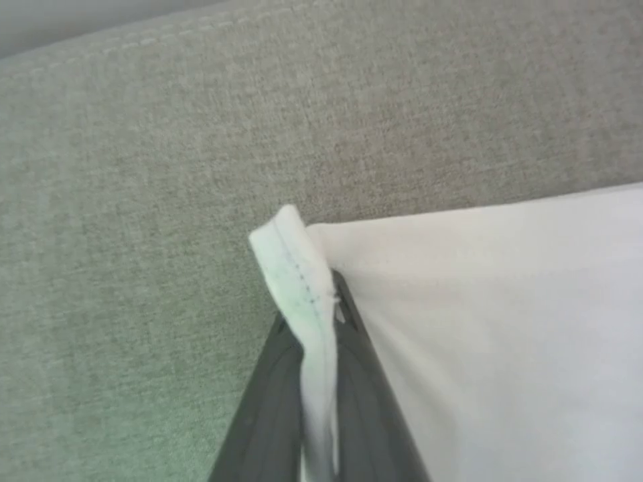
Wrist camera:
Q1. For this image, is pixel (508, 237) less than 20 cm away from the camera?
A1. Yep.

Q2. Find out if pixel (493, 463) is farther than 5.6 cm from the camera
A2. Yep.

Q3. Please give distance of pixel (342, 124) from pixel (508, 237). I need it in cm.
A3. 6.6 cm.

Q4. does the camera sit more than 8 cm from pixel (342, 124)
A4. Yep.

Q5. 20 cm — is pixel (64, 275) closer than that to the camera?
A5. Yep.

Q6. What's the depth of pixel (452, 366) in this frame, in cm?
A6. 10.3 cm.

